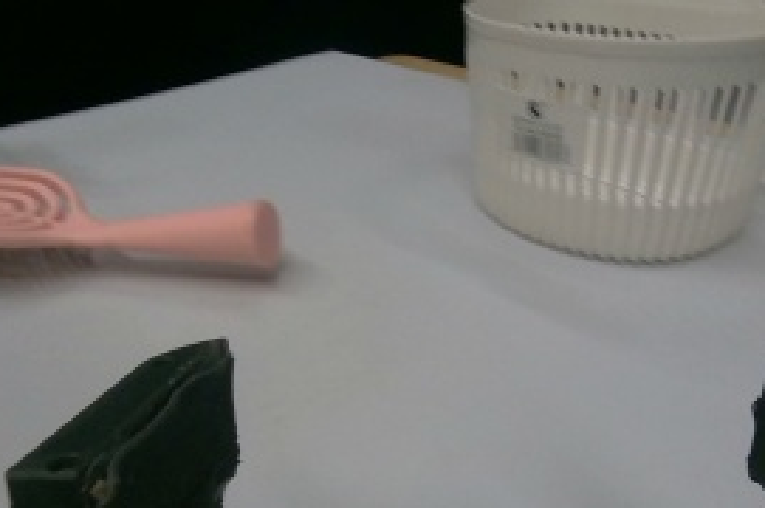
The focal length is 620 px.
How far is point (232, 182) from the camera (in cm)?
39.3
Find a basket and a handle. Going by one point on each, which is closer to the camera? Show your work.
Basket: at (633, 91), depth ≈ 24.3 cm
Handle: at (230, 232), depth ≈ 27.1 cm
Compare the depths: 24.3 < 27.1
Closer to the camera: basket
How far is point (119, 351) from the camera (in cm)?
25.4
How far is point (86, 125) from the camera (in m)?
0.497
